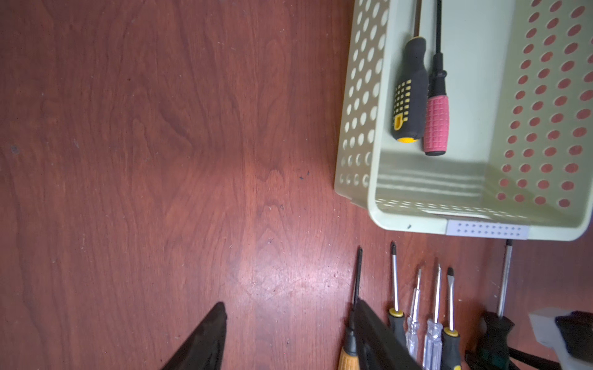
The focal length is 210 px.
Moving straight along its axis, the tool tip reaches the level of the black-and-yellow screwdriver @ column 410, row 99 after 15.3 cm.
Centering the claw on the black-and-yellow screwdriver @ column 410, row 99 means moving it 11.7 cm to the right and 7.1 cm up.
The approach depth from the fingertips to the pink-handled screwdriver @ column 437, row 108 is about 16.2 cm.
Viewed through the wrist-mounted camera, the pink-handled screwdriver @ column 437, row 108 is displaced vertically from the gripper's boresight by 6.2 cm up.
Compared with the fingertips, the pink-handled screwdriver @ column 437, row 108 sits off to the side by 15.2 cm to the right.
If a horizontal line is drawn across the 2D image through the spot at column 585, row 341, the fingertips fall above it.
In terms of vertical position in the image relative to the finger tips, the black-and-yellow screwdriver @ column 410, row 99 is further up.
